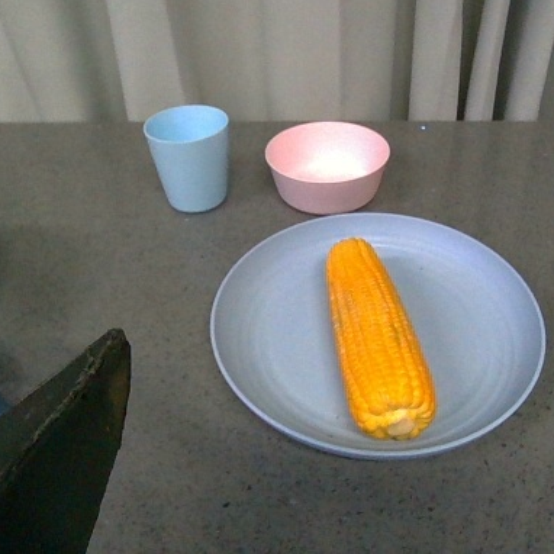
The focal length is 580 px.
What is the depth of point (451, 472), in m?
0.324
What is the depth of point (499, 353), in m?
0.384
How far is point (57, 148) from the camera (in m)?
0.655
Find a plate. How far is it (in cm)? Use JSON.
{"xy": [472, 308], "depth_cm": 42.2}
